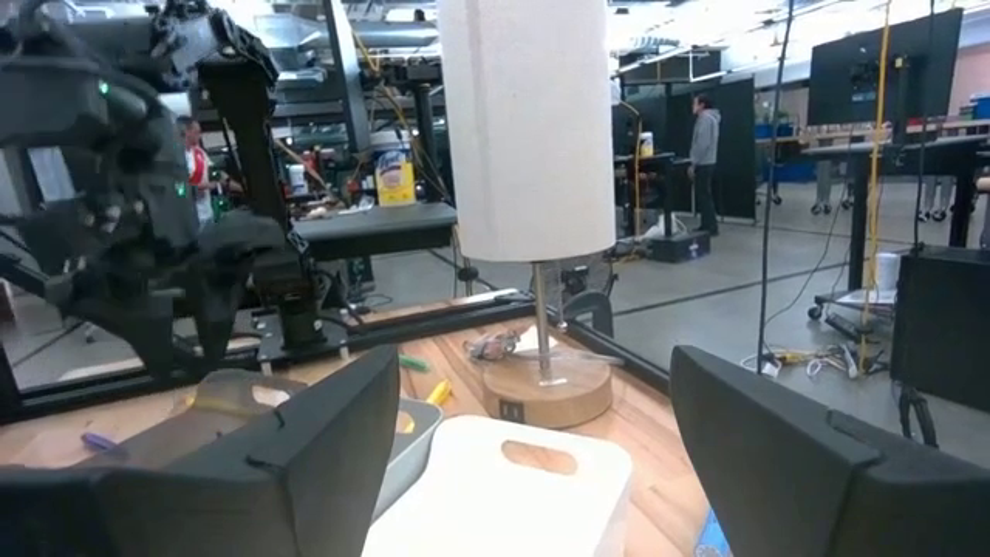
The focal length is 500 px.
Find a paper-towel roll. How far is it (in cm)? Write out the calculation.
Location: (528, 95)
Edges: (449, 132), (609, 125)
Apparent size = sqrt((609 - 449)^2 + (132 - 125)^2) = 160 px
Physical size ≈ 13.9 cm
Depth = focal length * physical size / apparent size = 500 * 13.9 / 160 = 43.4 cm
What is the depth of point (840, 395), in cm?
219.6
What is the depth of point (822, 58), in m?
2.711
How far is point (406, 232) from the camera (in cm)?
106.0
